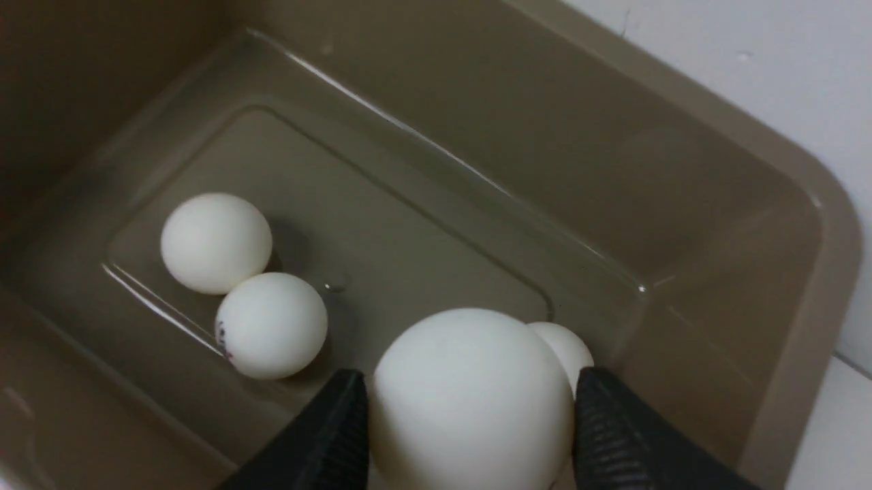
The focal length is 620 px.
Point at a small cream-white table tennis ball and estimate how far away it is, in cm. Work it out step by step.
Location: (470, 416)
Endpoints: (370, 399), (573, 399)
Apparent span = 573 - 370 = 203 px
Physical span: about 3.6 cm
Depth = focal length * physical span / apparent span = 620 * 3.6 / 203 = 11.0 cm
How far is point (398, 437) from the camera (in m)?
0.103
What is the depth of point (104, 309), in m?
0.252
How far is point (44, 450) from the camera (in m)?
0.165
